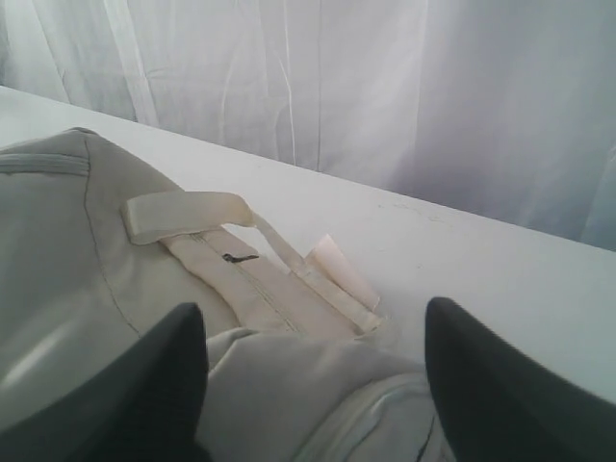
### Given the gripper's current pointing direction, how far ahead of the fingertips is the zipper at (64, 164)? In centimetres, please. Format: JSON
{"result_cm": 29.1}

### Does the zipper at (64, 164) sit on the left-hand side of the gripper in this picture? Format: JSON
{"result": true}

